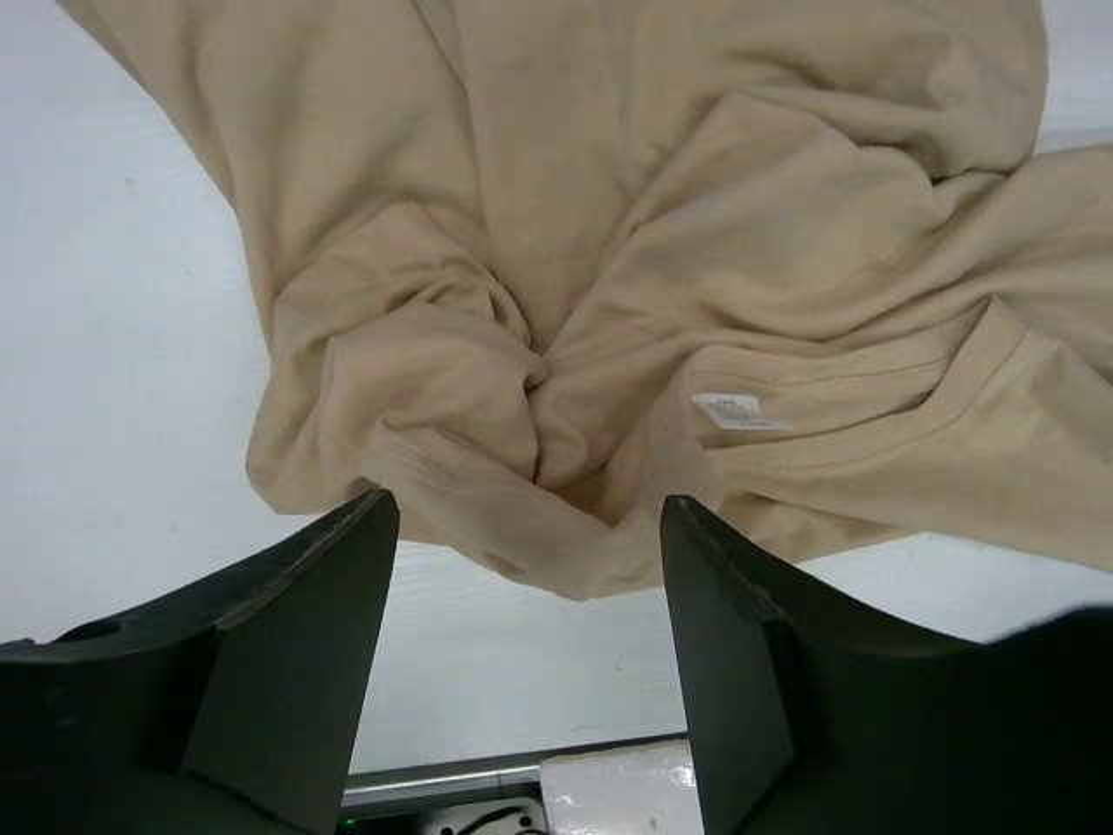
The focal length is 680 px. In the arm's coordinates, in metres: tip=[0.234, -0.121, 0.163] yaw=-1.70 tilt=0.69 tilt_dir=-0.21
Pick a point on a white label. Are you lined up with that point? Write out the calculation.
White label: pixel (731, 409)
Going straight down, the gripper lands at: (518, 430)
Offset right in the image ≈ 0.084 m
Offset up in the image ≈ 0.001 m
Image right, in the arm's axes = (cos(yaw), sin(yaw)) = (cos(-1.70), sin(-1.70)) = (-0.129, -0.992)
Image up, in the arm's axes = (-sin(yaw), cos(yaw)) = (0.992, -0.129)
Move = offset right * image right + offset up * image up = 0.084 * (-0.129, -0.992) + 0.001 * (0.992, -0.129) = (-0.010, -0.083) m
Target = tip + move = (0.234, -0.121) + (-0.010, -0.083) = (0.224, -0.204) m
Length of the move = sqrt((-0.010)^2 + (-0.083)^2) = 0.084 m
Lined up (within 0.02 m)? 0.084 >= 0.02, so no
